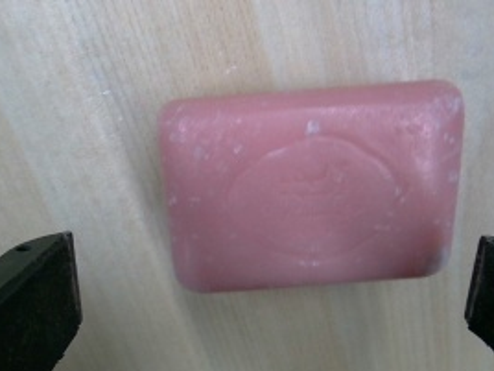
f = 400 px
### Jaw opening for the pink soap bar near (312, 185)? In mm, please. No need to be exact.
49

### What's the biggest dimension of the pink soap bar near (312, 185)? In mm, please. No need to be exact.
73

